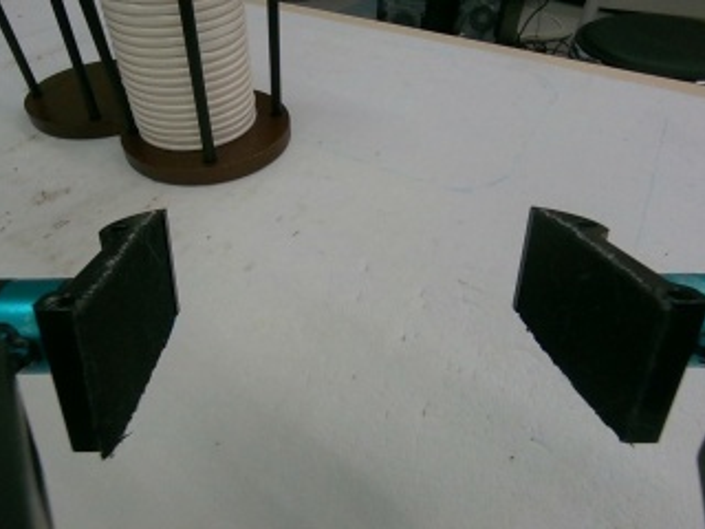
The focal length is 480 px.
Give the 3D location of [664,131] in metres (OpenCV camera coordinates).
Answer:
(0.198, -0.085, 0.323)

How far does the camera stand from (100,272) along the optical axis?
3.02 inches

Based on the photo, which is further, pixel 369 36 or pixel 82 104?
pixel 369 36

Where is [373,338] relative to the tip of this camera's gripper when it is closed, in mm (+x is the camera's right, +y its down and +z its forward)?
(10, 24, 86)

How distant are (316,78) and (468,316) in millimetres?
246

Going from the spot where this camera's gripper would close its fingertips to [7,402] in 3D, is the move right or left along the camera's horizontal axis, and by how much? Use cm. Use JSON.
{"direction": "left", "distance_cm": 3.9}

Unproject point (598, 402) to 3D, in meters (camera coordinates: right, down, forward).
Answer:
(0.041, 0.023, 0.084)

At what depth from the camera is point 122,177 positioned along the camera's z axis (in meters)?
0.272

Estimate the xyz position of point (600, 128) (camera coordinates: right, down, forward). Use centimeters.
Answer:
(15.9, -8.8, 32.5)

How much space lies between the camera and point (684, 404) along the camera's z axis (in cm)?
18.5

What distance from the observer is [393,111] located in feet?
1.107

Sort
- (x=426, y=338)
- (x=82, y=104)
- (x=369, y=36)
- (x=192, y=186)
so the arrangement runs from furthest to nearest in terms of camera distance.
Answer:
(x=369, y=36) > (x=82, y=104) > (x=192, y=186) > (x=426, y=338)

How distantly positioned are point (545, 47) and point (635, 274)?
213.3cm

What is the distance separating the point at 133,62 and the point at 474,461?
24.5cm

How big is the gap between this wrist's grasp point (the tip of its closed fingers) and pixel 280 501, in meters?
0.083

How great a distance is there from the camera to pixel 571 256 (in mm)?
91

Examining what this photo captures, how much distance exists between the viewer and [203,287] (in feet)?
0.702

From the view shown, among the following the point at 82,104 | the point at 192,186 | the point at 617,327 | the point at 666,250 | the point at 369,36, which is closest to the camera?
the point at 617,327

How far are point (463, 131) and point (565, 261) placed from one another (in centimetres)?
24.5

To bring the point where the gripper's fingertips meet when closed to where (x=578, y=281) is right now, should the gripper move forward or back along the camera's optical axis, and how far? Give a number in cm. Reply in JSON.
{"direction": "back", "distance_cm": 2.4}

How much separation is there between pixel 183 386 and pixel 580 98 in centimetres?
33.0

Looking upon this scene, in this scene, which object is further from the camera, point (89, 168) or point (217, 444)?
point (89, 168)

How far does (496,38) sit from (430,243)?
1641 millimetres

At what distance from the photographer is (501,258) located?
0.770ft

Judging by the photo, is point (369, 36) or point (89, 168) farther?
point (369, 36)

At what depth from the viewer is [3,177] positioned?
0.269 m

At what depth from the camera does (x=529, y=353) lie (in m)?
0.197
